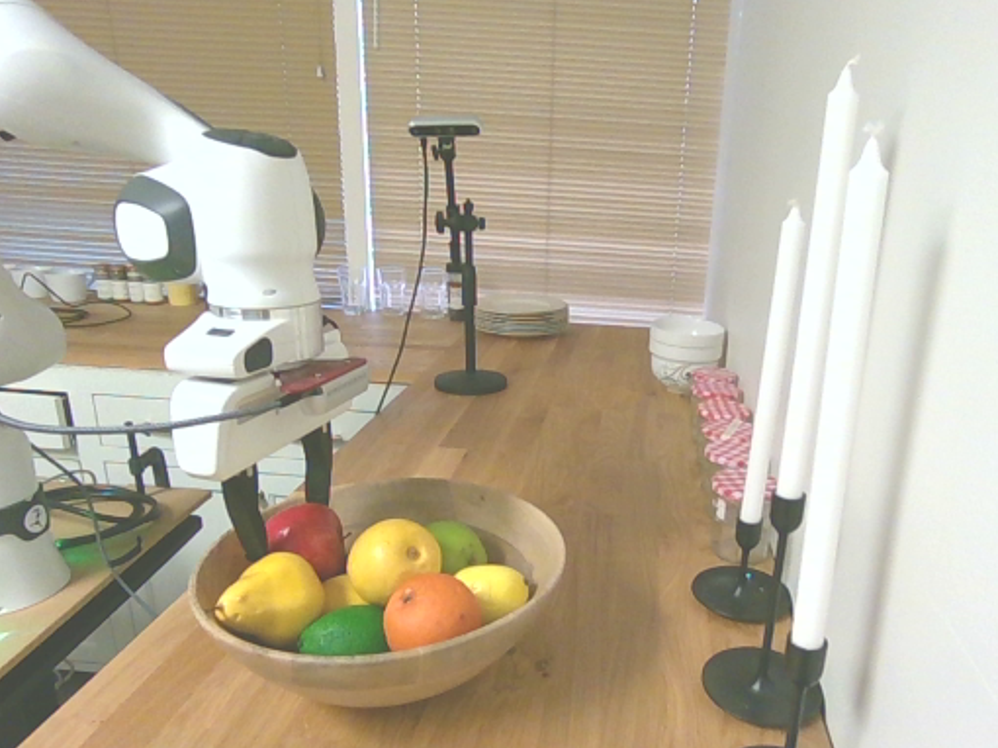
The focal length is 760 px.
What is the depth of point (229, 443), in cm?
58.9
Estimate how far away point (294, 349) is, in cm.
61.7
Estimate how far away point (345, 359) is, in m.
0.728
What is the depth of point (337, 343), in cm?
71.3
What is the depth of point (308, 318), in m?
0.623
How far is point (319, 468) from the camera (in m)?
0.721
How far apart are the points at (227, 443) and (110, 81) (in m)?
0.384
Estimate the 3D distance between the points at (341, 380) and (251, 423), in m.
0.127
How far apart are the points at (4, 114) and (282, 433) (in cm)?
38.6
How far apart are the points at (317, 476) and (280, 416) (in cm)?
9.8
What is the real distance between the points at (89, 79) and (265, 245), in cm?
28.9
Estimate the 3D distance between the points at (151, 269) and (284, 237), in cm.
12.4
